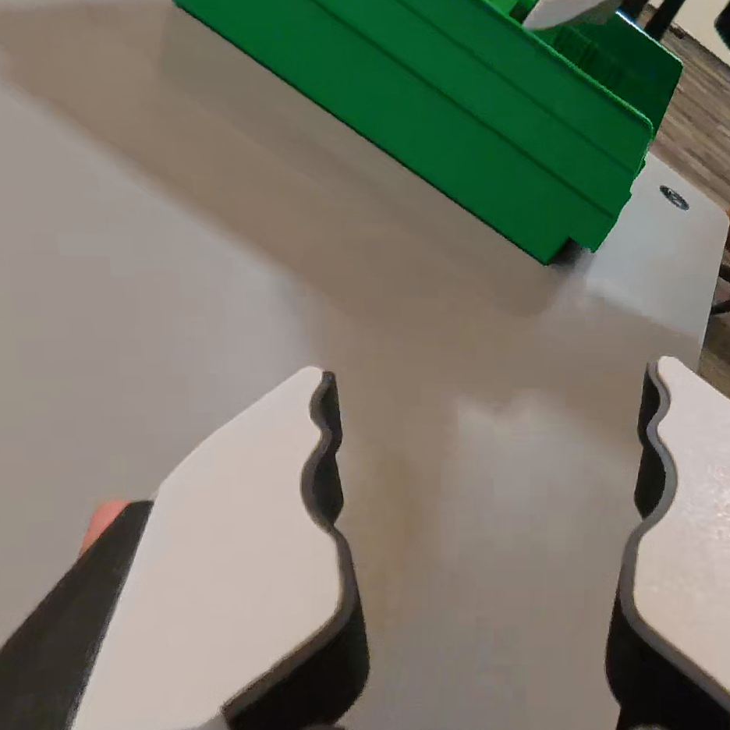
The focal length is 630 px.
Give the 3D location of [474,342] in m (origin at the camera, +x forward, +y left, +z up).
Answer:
(0.298, -0.054, 0.010)

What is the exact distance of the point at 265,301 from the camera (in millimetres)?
266

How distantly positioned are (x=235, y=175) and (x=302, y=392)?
0.224m

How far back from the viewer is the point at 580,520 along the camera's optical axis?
243 mm

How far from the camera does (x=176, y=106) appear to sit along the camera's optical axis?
0.338 m

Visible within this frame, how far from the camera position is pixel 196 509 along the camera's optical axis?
3.66 inches

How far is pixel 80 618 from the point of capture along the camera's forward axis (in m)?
0.079

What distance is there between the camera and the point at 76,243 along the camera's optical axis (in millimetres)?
252

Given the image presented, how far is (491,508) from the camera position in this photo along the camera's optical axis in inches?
9.16

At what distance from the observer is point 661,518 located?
0.077 m

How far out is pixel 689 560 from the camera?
70mm

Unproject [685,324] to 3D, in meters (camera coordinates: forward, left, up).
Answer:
(0.400, -0.221, 0.028)

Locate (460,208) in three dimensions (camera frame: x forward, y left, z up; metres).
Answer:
(0.382, -0.060, 0.093)
